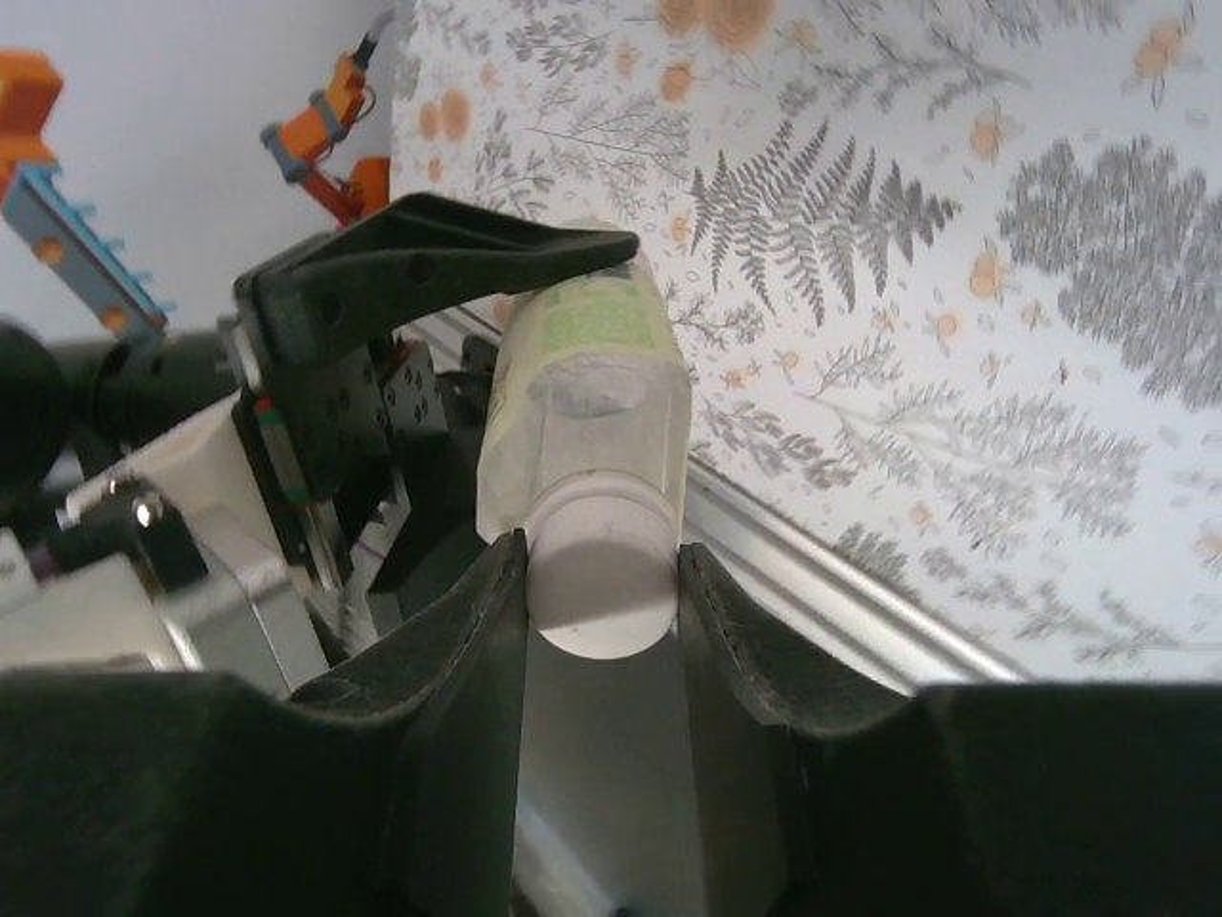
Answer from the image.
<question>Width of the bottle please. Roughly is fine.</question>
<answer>roughly 5 cm</answer>
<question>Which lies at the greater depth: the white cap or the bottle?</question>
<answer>the bottle</answer>
